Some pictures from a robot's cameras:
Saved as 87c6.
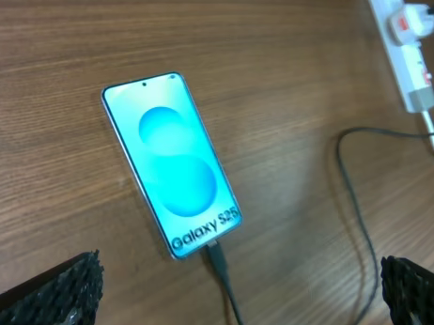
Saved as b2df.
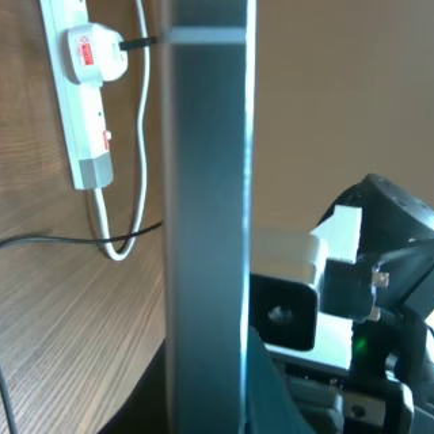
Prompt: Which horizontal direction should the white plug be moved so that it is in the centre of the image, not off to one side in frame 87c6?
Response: left

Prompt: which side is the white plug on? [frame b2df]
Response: left

